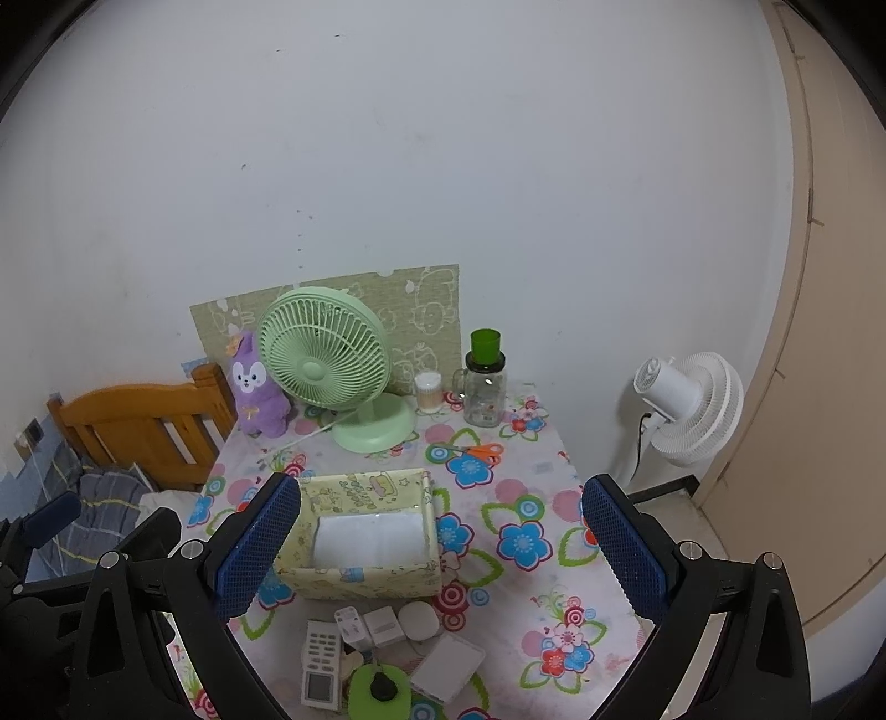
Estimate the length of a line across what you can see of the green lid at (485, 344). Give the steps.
Real size ≈ 6.4 cm
Edges: (485, 328), (485, 365)
Size in the image = 365 - 328 = 37 px
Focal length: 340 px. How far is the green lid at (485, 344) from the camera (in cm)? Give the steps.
Depth = focal length × real size / size in the image = 340 × 6.4 / 37 = 58.8 cm
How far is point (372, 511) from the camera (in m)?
0.482
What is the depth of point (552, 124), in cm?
48.4
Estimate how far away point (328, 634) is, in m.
0.310
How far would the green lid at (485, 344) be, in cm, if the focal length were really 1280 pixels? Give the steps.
Depth = focal length × real size / size in the image = 1280 × 6.4 / 37 = 221.4 cm
